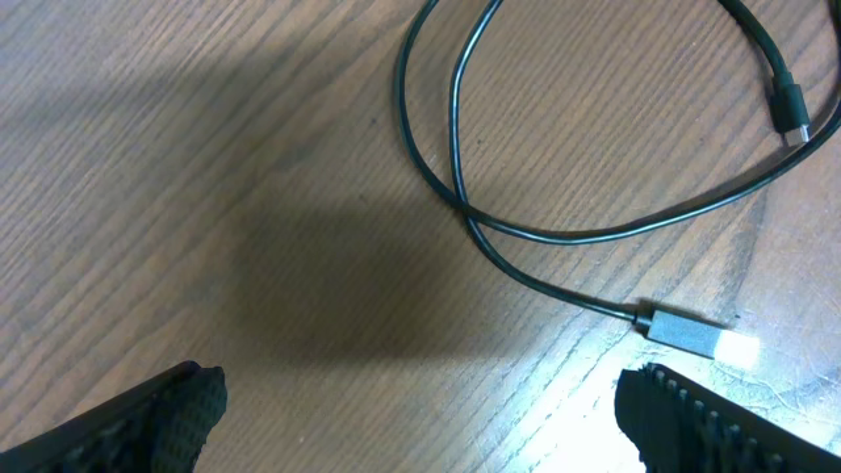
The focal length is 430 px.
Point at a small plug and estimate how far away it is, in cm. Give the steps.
Location: (790, 113)
Edges: (780, 75), (797, 145)
Size in the image = √((797 - 780)² + (145 - 75)²) = 72 px
True size ≈ 3.2 cm
Distance = focal length · true size / size in the image = 430 · 3.2 / 72 = 19.1 cm
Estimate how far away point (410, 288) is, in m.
0.200
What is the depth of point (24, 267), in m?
0.228
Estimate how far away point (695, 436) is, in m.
0.072
